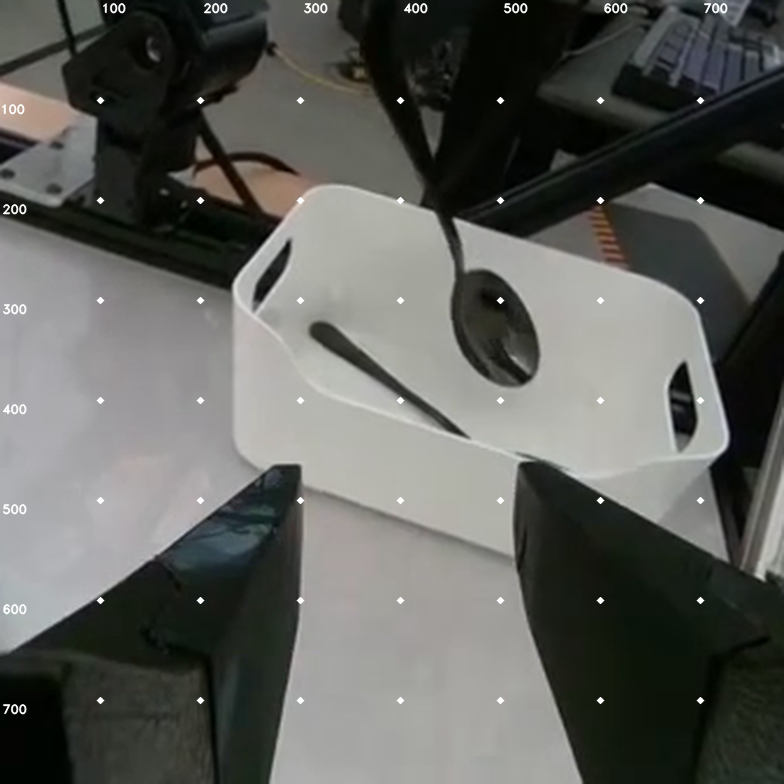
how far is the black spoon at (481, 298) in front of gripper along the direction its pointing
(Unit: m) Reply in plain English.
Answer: Ignoring sideways offset, the black spoon at (481, 298) is ahead of the fingertips along the gripper's axis by 0.273 metres.
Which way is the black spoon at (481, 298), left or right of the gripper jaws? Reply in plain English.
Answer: In this image, the black spoon at (481, 298) sits on the gripper's right.
